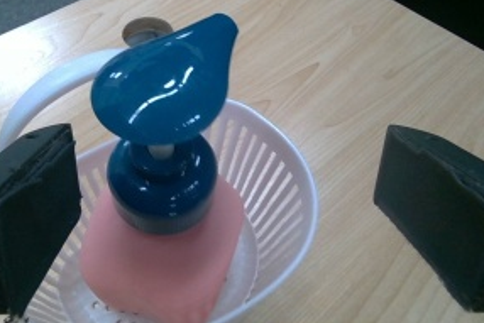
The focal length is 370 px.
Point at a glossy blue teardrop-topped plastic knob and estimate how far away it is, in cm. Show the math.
Location: (158, 93)
Edges: (99, 118), (229, 66)
Size in the image = √((229 − 99)² + (118 − 66)²) = 140 px
Real size ≈ 3.6 cm
Depth = focal length × real size / size in the image = 370 × 3.6 / 140 = 9.5 cm
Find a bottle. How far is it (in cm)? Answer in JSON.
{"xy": [163, 229], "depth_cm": 12.2}
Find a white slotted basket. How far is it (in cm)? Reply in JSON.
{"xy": [73, 322], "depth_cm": 20.1}
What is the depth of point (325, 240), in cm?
24.9
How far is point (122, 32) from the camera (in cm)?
35.5
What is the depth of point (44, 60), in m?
0.328
